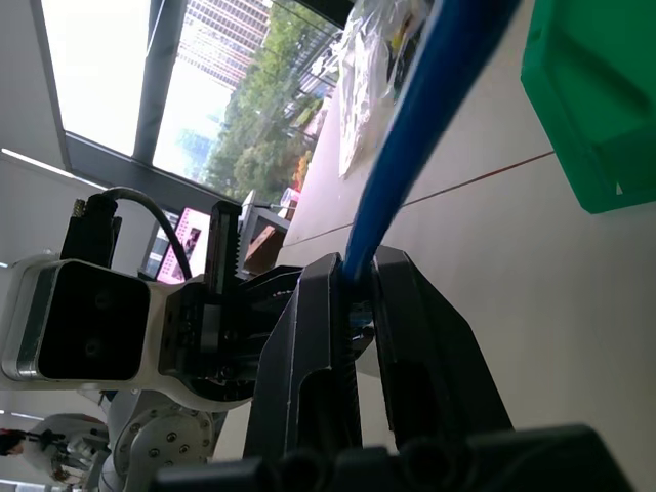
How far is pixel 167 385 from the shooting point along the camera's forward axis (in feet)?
0.567

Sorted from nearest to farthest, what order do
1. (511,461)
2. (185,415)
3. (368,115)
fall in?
1. (511,461)
2. (185,415)
3. (368,115)

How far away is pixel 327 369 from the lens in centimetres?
6.5

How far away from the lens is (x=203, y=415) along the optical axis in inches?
9.96

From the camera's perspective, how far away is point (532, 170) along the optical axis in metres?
0.236

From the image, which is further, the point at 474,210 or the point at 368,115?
the point at 368,115

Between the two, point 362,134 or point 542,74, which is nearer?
point 542,74

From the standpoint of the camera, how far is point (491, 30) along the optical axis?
0.141 ft

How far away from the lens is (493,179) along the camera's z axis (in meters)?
0.263

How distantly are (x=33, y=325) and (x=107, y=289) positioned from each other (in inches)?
1.09

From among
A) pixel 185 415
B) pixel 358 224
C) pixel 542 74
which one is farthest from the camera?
pixel 185 415

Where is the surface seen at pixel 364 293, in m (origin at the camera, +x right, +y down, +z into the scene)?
(0.009, 0.010, 0.085)

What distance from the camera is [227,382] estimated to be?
0.185m

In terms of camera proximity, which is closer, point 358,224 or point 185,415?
point 358,224

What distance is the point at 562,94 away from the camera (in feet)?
0.535

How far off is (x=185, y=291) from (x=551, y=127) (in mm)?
173

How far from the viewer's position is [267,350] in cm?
7.2

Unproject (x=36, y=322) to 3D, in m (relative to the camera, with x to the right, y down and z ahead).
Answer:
(-0.095, 0.026, 0.133)

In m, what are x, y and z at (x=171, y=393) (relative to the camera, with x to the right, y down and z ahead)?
(-0.066, 0.064, 0.175)

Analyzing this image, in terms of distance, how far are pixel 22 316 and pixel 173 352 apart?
0.055 m

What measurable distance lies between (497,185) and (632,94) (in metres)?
0.100

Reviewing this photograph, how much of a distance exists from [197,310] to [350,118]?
1.446 ft

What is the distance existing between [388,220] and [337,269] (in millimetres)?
25
